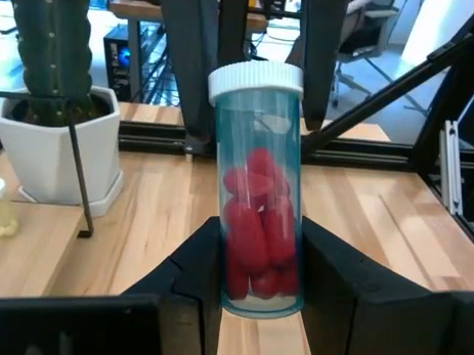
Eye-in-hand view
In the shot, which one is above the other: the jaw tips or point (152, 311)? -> In the shot, the jaw tips are above point (152, 311).
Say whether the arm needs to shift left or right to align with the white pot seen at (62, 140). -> Left for the white pot seen at (62, 140).
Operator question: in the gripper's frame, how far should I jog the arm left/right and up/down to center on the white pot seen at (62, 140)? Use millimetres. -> It's 179 mm left and 30 mm down in the gripper's frame.
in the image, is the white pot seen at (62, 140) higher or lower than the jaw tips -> In the image, the white pot seen at (62, 140) appears higher than the jaw tips.
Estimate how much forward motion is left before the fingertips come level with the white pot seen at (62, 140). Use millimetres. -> Approx. 241 mm.
